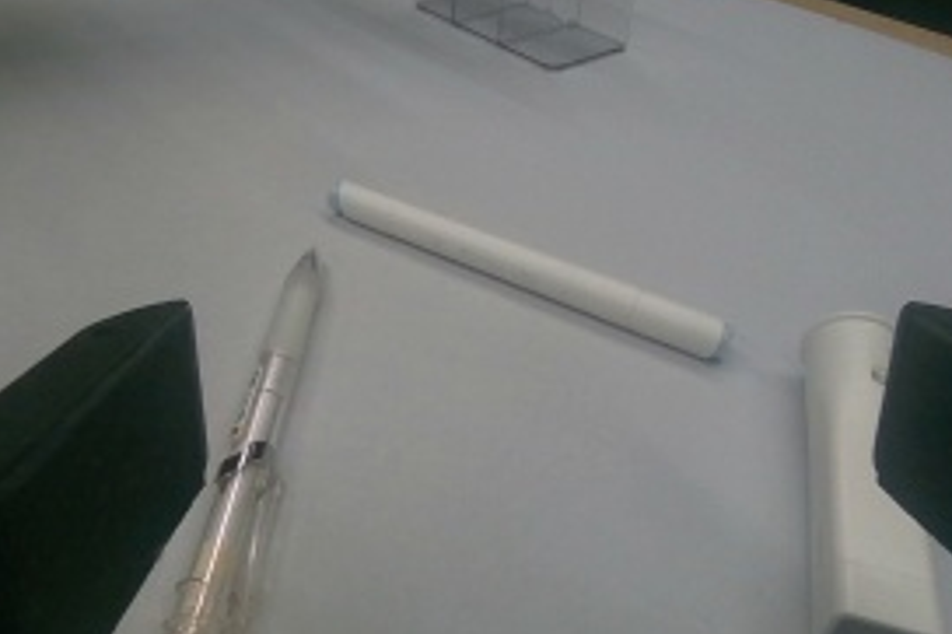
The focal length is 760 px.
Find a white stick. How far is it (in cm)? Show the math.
Position in the image: (530, 271)
Endpoints: (335, 198), (721, 343)
Size in the image = sqrt((721 - 335)^2 + (343 - 198)^2) = 412 px
Real size ≈ 13.9 cm
Depth = focal length * real size / size in the image = 760 * 13.9 / 412 = 25.6 cm
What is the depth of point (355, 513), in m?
0.180
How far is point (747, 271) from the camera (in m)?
0.260
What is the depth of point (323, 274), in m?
0.253
